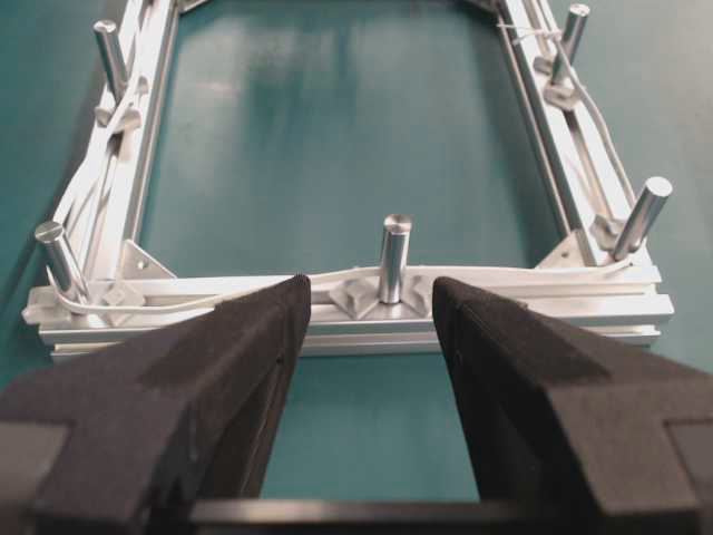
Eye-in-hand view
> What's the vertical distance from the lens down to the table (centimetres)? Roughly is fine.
31 cm.
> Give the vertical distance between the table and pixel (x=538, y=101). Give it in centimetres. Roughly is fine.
2 cm.
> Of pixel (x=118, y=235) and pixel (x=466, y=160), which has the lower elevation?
Pixel (x=466, y=160).
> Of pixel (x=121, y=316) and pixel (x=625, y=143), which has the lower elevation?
Pixel (x=625, y=143).
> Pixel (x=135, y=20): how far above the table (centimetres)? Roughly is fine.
2 cm.
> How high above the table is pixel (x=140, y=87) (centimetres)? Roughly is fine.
3 cm.
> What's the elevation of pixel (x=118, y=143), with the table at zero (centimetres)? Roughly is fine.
2 cm.
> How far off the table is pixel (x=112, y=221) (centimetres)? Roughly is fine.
2 cm.
